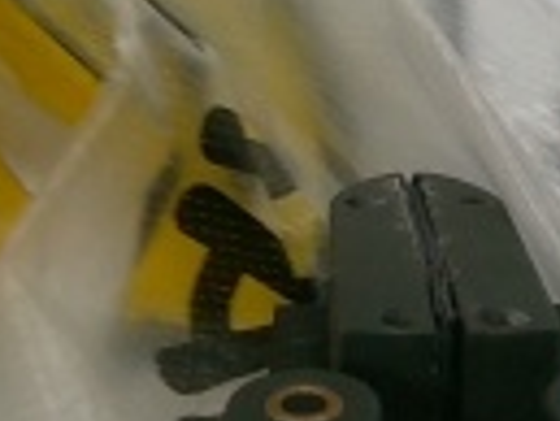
### Give the depth of the spot at (28,175) relative to the camera. Reply in plain English.
Depth: 0.107 meters.

### Which is closer: the spot at (336,97), the spot at (505,245)? Reply in plain English.
Closer: the spot at (505,245)

### Distance from the spot at (28,175) to the spot at (410,279)? Reply in plain English.
Just about 0.047 meters.

### Find the depth of the spot at (362,340). Reply in plain English.
Around 0.076 meters.

### What depth does the camera see the spot at (223,2) at? Reply in plain English.
It's 0.123 meters away.

### The spot at (175,141) is how far from the camera? Reply in plain English.
I'd estimate 0.104 meters.

